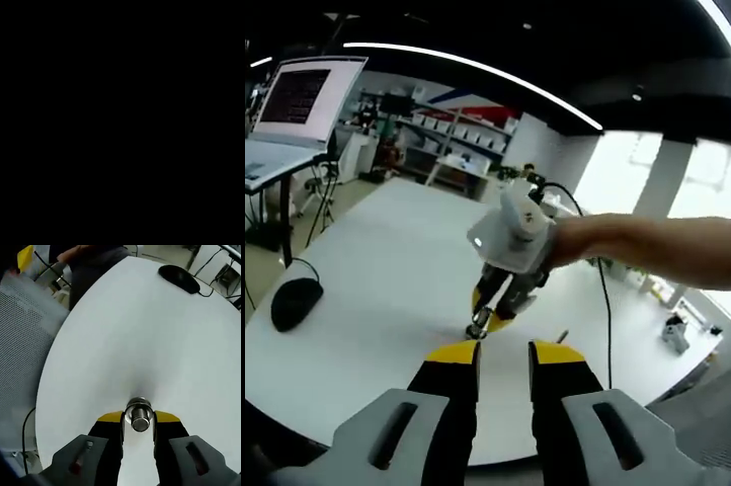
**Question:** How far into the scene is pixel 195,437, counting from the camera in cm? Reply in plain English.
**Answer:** The depth is 4.7 cm.

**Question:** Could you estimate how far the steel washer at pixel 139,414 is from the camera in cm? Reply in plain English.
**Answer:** 10.0 cm, roughly.

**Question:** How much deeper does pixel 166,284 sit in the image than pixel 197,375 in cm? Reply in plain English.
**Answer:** Pixel 166,284 sits 2.5 cm further back.

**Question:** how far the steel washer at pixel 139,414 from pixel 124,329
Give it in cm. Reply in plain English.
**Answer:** About 13.8 cm apart.

